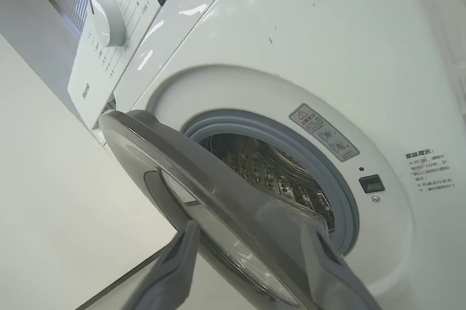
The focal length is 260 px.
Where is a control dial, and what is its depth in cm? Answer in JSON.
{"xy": [109, 18], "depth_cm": 28.9}
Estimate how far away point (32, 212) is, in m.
1.538
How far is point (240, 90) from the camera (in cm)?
27.8
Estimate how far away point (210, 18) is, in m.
0.224
